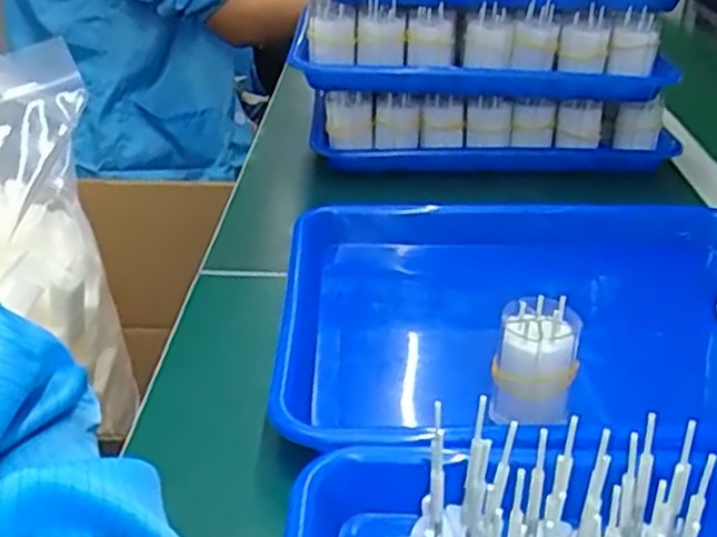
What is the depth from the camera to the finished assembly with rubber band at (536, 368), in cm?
40.2
